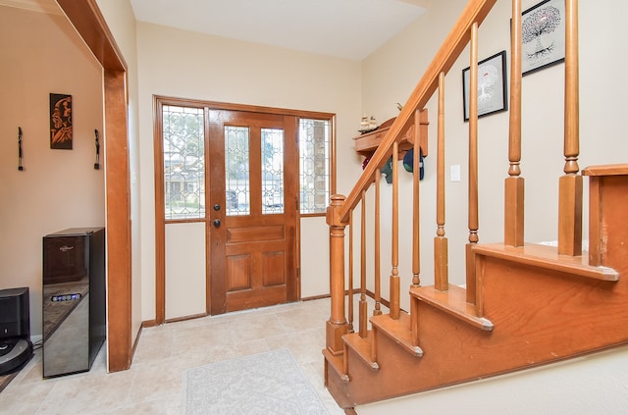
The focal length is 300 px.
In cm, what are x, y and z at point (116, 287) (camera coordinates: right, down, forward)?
(-132, 54, 197)

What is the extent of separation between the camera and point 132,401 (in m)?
1.72

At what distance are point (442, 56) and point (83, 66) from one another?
2825 millimetres

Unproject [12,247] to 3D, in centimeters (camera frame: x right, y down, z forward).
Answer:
(-236, 31, 232)

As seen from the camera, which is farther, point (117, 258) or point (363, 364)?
point (117, 258)

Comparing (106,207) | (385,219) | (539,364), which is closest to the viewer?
(539,364)

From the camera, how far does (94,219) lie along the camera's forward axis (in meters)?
2.50

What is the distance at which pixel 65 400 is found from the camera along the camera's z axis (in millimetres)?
1729

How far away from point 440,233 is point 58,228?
2873mm

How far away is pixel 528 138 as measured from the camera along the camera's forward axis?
5.68ft

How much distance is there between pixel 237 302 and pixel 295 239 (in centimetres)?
87

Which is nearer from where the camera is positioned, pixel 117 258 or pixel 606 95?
pixel 606 95

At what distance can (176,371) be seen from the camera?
6.63 ft

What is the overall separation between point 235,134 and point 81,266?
1.69 meters

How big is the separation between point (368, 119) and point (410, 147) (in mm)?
824

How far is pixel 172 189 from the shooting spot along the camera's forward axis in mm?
2805

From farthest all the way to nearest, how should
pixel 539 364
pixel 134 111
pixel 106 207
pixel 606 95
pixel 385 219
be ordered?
pixel 385 219
pixel 134 111
pixel 106 207
pixel 606 95
pixel 539 364

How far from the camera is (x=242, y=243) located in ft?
9.98

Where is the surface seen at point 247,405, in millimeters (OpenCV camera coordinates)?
(-377, 1128, 1688)

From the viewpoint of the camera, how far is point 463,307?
0.89 metres

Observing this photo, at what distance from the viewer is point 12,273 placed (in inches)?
91.6

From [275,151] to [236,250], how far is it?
1.11 m

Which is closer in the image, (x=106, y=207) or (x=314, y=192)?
(x=106, y=207)
